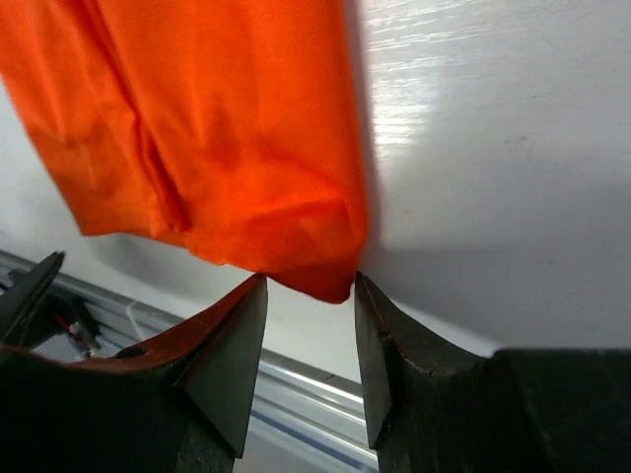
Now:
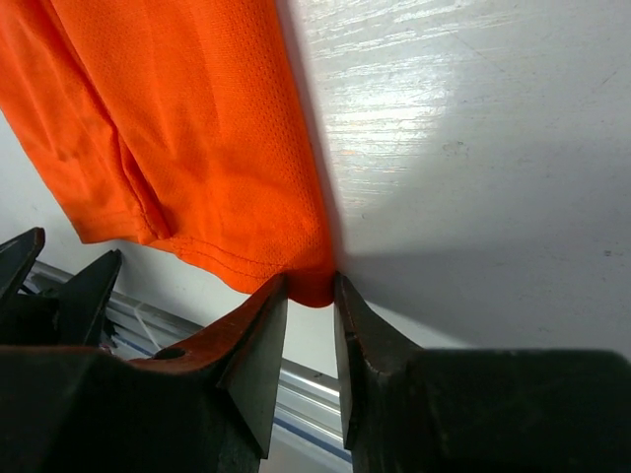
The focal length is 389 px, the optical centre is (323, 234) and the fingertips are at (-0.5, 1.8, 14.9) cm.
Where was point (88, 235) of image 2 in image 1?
[88, 227]
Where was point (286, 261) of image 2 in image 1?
[316, 256]
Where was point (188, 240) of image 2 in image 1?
[206, 235]
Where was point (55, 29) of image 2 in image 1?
[85, 7]
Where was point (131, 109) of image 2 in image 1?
[161, 95]
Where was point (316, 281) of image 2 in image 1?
[344, 277]
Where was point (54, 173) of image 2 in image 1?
[58, 161]
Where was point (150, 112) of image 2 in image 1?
[182, 99]
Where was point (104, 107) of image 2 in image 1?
[128, 93]
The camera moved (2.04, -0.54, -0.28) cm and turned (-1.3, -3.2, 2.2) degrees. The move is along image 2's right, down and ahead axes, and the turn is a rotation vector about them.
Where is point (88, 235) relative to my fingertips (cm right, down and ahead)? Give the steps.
Match in image 1: (88, 227)
Lens distortion: small
Corrected for the turn = (88, 227) rotated by (1.3, 3.2, -2.2) degrees = (116, 227)
Disparity in x = 116 - 88 = 28 px
Pixels from centre = 116 - 323 = -207 px
Depth = (focal length × move right - pixels from centre × move ahead) / disparity = (389 × 2.04 - (-207) × (-0.28)) / 28 = (793.56 - 57.96) / 28 = 735.6 / 28 = 26.3 cm
Right of the camera ≈ -16.1 cm
Down from the camera ≈ 0.0 cm
Offset = (right, down, depth) - fingertips = (-16.1, 0.0, 26.3) - (-0.5, 1.8, 14.9) = (-15.6, -1.8, 11.4) cm
Between the fingers? no
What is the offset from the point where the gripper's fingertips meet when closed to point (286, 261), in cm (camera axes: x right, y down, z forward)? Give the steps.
Match in image 1: (316, 256)
Lens distortion: small
Corrected for the turn = (316, 256) rotated by (1.3, 3.2, -2.2) degrees = (338, 247)
Disparity in x = 338 - 286 = 52 px
Pixels from centre = 338 - 323 = 15 px
Depth = (focal length × move right - pixels from centre × move ahead) / disparity = (389 × 2.04 - 15 × (-0.28)) / 52 = (793.56 - (-4.2)) / 52 = 797.76 / 52 = 15.3 cm
Right of the camera = (x - centre x) × depth / focal length = (286 - 323) × 15.3 / 389 = -1.5 cm
Down from the camera = (y - centre y) × depth / focal length = (261 - 234) × 15.3 / 389 = 1.1 cm
Offset = (right, down, depth) - fingertips = (-1.5, 1.1, 15.3) - (-0.5, 1.8, 14.9) = (-1.0, -0.7, 0.4) cm
Between the fingers? maybe
